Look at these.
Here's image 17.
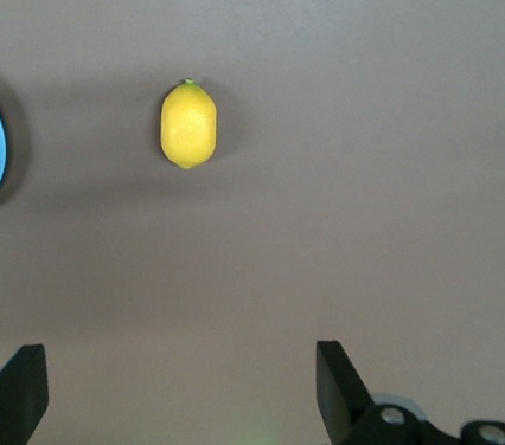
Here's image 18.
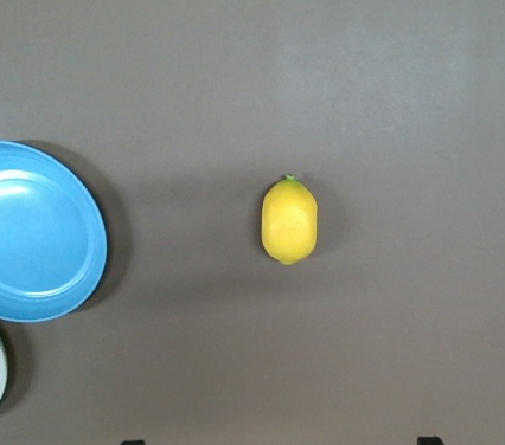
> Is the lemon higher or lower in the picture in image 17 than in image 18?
higher
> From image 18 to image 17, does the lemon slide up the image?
yes
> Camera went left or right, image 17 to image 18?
left
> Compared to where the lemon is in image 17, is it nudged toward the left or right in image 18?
right
